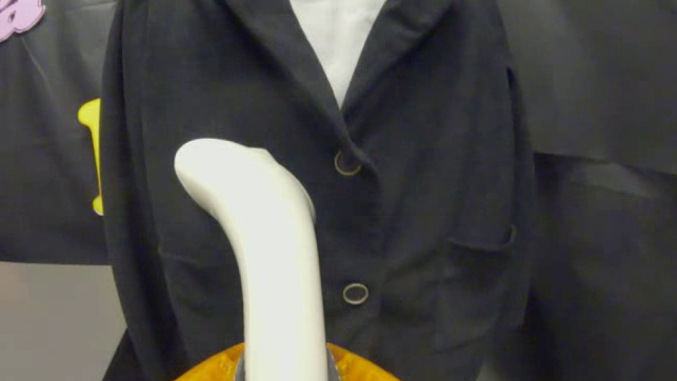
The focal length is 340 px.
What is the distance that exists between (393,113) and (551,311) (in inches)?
23.64

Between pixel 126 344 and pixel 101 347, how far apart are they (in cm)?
3.0

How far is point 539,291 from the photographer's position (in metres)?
0.592

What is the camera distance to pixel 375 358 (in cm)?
30.0

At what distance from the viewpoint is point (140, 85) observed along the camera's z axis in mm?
232

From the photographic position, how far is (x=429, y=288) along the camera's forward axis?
30.8 cm

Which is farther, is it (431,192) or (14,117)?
(14,117)

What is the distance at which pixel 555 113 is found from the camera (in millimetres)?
508

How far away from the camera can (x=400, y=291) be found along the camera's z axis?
30.0 centimetres

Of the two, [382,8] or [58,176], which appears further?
[58,176]

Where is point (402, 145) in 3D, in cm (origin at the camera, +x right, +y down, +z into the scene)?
(5.6, -4.4, 28.7)

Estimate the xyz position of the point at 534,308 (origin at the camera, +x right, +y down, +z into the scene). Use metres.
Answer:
(0.439, 0.280, 0.606)

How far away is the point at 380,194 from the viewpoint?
284 millimetres

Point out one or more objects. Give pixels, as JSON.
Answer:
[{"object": "grey cabinet", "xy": [0, 334]}]

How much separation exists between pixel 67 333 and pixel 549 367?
883 millimetres

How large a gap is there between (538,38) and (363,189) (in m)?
0.555

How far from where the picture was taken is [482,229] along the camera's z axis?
0.316 metres

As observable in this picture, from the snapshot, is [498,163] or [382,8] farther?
[498,163]
